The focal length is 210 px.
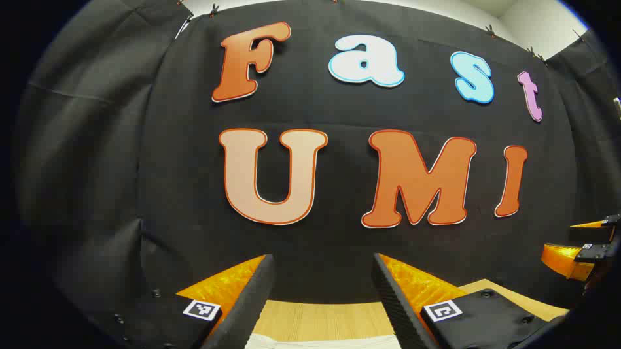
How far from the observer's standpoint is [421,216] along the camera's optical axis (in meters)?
0.547

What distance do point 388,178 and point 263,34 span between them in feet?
2.197

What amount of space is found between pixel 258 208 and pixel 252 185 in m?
0.078

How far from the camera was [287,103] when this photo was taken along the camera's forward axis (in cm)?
56.2

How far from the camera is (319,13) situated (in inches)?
20.07

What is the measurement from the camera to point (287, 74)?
1.813ft

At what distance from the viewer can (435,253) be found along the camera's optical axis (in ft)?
1.808

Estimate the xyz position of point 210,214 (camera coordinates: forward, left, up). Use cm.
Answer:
(61.5, 32.6, -14.7)

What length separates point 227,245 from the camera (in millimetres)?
621

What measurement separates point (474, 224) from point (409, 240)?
0.257m

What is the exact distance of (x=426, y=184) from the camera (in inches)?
20.96

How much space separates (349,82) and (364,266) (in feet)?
2.090

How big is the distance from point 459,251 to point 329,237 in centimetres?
46.4

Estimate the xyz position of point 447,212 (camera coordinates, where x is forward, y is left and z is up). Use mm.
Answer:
(529, -415, -135)

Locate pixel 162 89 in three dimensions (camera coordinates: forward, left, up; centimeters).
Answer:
(60.1, 58.3, 36.2)

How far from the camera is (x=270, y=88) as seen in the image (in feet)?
1.848

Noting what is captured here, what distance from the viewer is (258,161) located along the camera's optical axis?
23.10 inches

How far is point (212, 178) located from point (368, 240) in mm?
525
